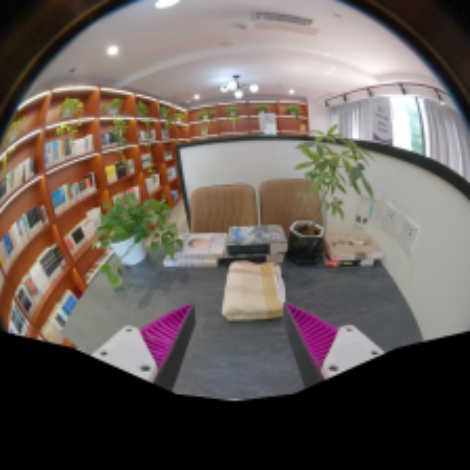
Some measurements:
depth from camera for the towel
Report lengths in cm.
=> 48.4 cm
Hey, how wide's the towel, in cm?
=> 16.4 cm
